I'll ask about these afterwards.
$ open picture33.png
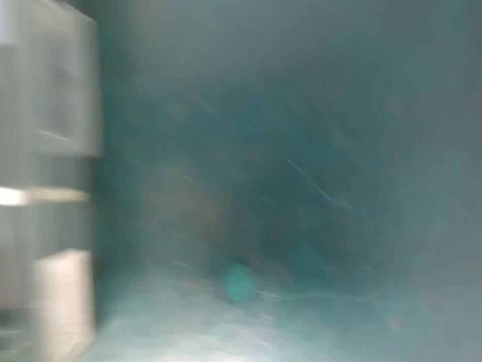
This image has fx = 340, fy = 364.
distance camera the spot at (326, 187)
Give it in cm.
14.9 cm
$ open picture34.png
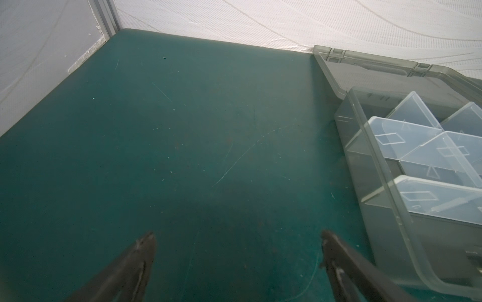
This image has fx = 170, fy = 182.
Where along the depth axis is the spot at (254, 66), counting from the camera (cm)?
32.0 cm
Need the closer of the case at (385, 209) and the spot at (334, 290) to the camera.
The spot at (334, 290)
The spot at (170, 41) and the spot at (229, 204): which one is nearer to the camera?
The spot at (229, 204)
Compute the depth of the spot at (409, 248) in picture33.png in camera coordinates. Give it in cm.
14.7 cm
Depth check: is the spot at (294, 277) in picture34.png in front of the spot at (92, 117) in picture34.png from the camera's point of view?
Yes
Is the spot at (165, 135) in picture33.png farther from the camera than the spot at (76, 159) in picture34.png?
No
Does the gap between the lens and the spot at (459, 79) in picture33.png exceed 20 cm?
No
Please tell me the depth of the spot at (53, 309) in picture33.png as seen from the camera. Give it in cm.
10.1 cm
